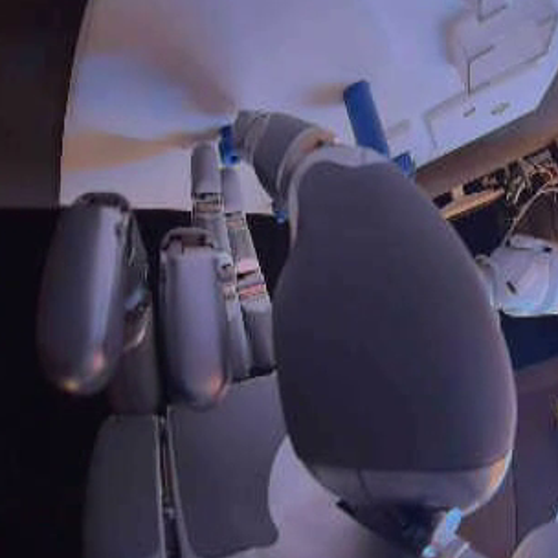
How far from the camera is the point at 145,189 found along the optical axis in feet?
0.581

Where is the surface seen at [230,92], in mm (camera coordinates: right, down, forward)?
(-25, -71, 104)

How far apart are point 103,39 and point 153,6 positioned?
2.2cm

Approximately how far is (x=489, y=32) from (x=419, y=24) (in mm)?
43

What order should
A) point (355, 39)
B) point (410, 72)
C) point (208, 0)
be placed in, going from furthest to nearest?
point (410, 72), point (355, 39), point (208, 0)

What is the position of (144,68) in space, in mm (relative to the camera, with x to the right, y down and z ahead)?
(-56, -65, 76)

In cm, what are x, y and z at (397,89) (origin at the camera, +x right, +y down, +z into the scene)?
(7.9, -9.9, 13.2)

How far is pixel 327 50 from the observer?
9.4cm

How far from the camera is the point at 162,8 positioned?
0.056m

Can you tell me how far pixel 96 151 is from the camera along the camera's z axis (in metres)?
0.112

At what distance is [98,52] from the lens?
0.060 metres

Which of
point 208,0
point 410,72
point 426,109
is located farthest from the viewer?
point 426,109

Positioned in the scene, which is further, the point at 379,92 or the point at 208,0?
the point at 379,92

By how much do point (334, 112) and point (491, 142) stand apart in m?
0.352

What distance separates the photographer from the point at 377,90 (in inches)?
5.15

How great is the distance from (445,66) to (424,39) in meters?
0.038

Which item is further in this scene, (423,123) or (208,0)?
(423,123)

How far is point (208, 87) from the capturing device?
0.097 m

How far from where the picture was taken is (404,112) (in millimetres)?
161

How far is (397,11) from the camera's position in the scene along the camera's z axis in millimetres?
77

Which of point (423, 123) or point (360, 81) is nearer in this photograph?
point (360, 81)

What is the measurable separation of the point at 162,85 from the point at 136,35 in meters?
0.025
